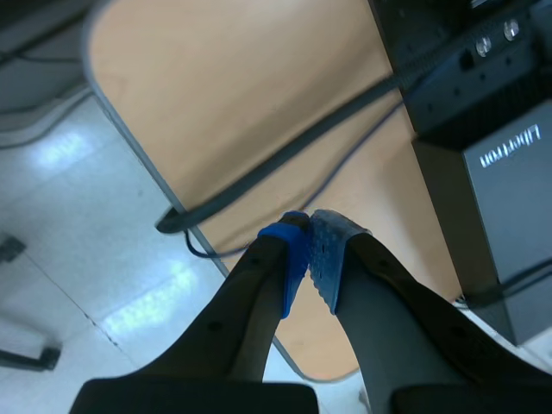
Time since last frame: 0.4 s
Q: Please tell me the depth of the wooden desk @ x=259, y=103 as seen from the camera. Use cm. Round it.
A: 31
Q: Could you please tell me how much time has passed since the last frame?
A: It has been 0.4 s since the last frame.
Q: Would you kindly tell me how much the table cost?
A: Sorry, I can't tell from the photo.
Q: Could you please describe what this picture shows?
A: A dark gripper with blue fingertips is held over a light wood-coloured tabletop with dark cables across it, black equipment to the right and a pale, shiny floor to the left.
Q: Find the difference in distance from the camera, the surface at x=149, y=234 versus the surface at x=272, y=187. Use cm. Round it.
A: 76
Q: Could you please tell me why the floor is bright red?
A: The floor is actually a pale whitish-blue, not red.
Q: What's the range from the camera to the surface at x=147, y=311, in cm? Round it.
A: 118
